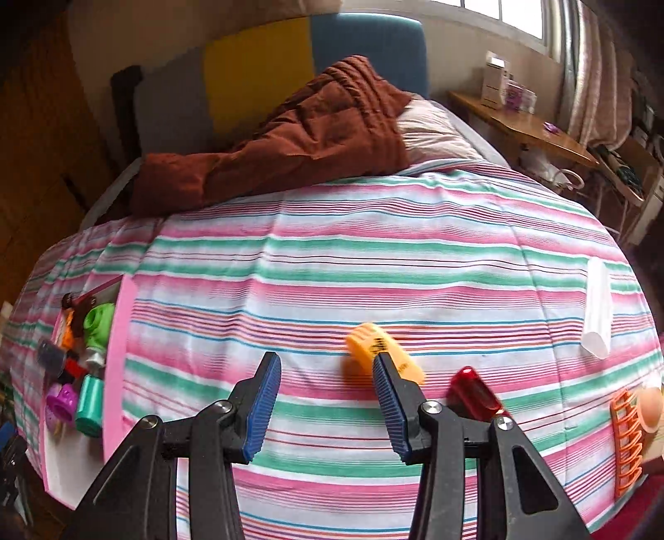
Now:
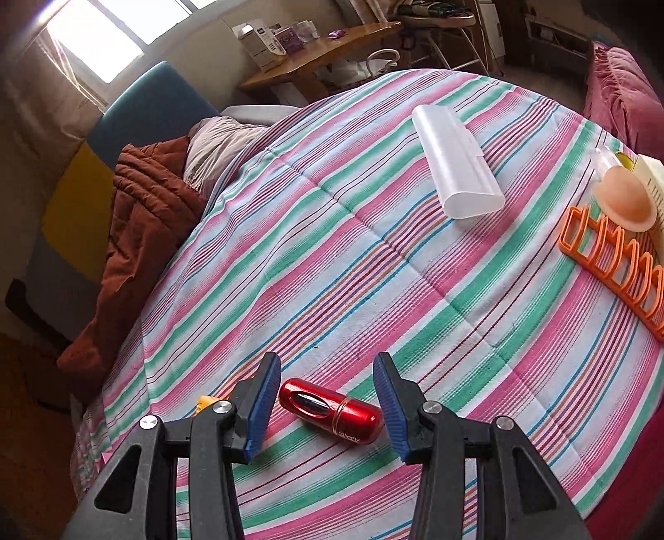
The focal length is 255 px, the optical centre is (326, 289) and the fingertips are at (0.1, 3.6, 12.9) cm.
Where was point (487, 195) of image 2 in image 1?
[604, 346]
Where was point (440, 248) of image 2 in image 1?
[569, 354]
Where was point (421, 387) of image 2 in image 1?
[529, 425]
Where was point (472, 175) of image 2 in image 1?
[604, 328]
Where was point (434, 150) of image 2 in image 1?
[594, 297]
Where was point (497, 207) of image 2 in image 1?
[601, 357]
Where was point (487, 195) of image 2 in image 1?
[605, 346]
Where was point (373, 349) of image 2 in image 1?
[517, 384]
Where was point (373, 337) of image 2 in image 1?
[519, 376]
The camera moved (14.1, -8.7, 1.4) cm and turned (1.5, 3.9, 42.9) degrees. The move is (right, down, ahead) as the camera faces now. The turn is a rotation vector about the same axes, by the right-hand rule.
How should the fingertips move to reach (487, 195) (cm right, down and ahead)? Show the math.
Match in image 1: (604, 346)
Lens distortion: too large to triangulate
Depth: about 14.8 cm
Right of the camera: about 11.6 cm
Down from the camera: about -6.8 cm
Offset = (right, down, depth) - fingertips = (11.6, -6.8, 14.8) - (0.1, 3.6, 12.9) = (11.5, -10.4, 1.9) cm
Would the fingertips close on that exact spot? no
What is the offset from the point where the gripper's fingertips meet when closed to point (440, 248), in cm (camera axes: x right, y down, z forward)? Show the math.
Match in image 1: (569, 354)
Lens distortion: too large to triangulate
Depth: about 17.3 cm
Right of the camera: about 8.4 cm
Down from the camera: about -3.0 cm
Offset = (right, down, depth) - fingertips = (8.4, -3.0, 17.3) - (0.1, 3.6, 12.9) = (8.3, -6.6, 4.4) cm
Would the fingertips close on that exact spot? no
